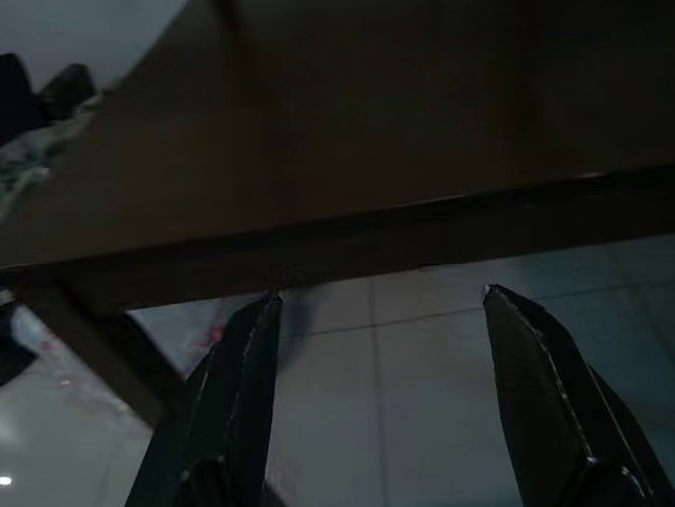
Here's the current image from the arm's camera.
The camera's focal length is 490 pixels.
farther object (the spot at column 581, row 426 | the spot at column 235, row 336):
spot at column 235, row 336
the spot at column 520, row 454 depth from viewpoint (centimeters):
8.8
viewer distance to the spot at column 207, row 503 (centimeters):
7.0
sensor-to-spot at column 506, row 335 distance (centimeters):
9.8
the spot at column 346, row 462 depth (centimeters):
85.7
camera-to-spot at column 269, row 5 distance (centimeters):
78.2
